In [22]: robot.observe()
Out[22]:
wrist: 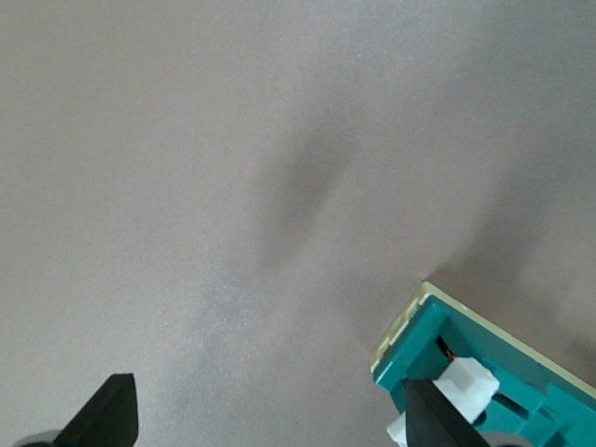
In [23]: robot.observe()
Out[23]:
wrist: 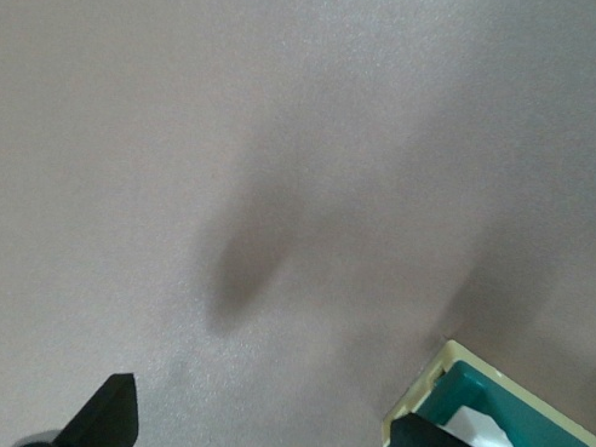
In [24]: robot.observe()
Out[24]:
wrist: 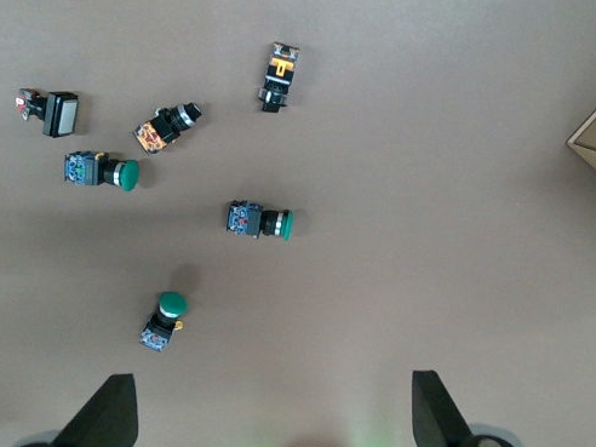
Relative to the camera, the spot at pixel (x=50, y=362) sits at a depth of 68 cm.
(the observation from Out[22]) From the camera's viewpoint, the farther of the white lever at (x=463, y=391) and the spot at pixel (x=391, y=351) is the spot at pixel (x=391, y=351).
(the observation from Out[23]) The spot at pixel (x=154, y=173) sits 17 cm from the camera.
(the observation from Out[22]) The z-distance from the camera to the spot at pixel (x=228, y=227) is 21 cm.
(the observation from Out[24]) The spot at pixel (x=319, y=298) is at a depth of 64 cm.
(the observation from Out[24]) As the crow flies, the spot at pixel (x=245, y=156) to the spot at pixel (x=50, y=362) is 42 cm.
